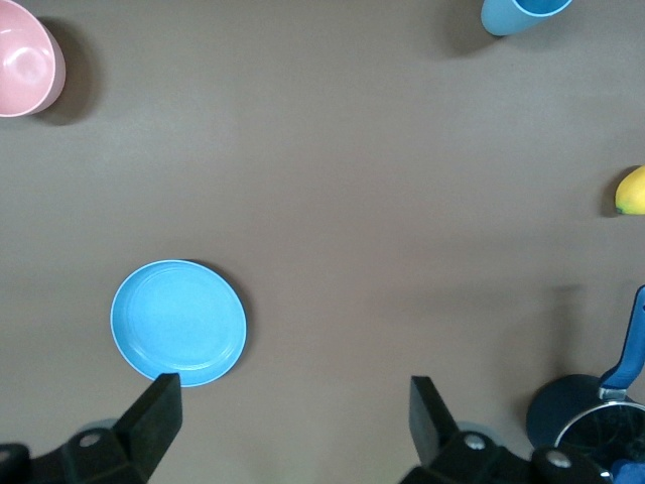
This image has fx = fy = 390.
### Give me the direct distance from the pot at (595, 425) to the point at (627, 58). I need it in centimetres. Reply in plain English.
Taking depth into account, the pot at (595, 425) and the point at (627, 58) are 49.2 cm apart.

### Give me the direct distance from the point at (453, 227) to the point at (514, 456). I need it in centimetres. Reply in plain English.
Taking depth into account, the point at (453, 227) and the point at (514, 456) are 47.8 cm apart.

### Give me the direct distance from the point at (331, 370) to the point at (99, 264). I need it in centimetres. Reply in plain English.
Taking depth into account, the point at (331, 370) and the point at (99, 264) are 38.3 cm apart.

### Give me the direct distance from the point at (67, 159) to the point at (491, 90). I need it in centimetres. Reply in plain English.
Taking depth into account, the point at (67, 159) and the point at (491, 90) are 59.3 cm apart.

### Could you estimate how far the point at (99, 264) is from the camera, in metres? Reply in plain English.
The range from the camera to the point at (99, 264) is 0.572 m.

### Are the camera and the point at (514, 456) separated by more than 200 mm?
no

